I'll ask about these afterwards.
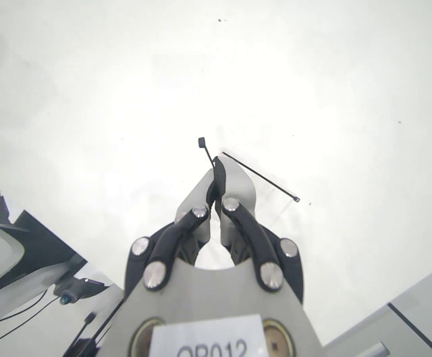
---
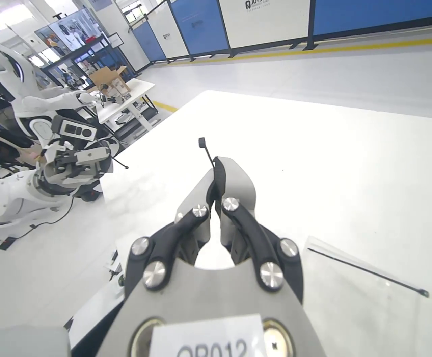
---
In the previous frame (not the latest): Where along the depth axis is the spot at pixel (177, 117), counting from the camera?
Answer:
187 millimetres
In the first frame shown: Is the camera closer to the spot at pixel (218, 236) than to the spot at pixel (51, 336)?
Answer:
yes
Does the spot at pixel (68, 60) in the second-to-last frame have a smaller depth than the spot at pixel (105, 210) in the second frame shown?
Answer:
yes
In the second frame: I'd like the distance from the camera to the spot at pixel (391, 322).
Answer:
156 millimetres
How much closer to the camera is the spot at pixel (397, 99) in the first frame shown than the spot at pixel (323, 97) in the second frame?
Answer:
1110 millimetres
